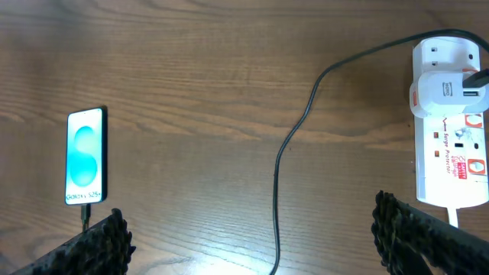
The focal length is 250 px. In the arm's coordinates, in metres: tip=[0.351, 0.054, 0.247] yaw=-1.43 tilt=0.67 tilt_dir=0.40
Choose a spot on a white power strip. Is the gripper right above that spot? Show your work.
White power strip: at (452, 165)
Where the gripper would land: (279, 201)
Error right in the image ≈ 0.197 m
Error up in the image ≈ 0.044 m
Image right, in the arm's axes = (cos(yaw), sin(yaw)) = (cos(-1.43), sin(-1.43)) = (0.140, -0.990)
Image up, in the arm's axes = (-sin(yaw), cos(yaw)) = (0.990, 0.140)
Move = error right × image right + error up × image up = 0.197 × (0.140, -0.990) + 0.044 × (0.990, 0.140) = (0.071, -0.189) m
New position = tip + move = (0.351, 0.054) + (0.071, -0.189) = (0.422, -0.135) m
Length of the move = √(0.071² + (-0.189)²) = 0.202 m
Lined up (within 0.02 m)? 0.202 ≥ 0.02, so no
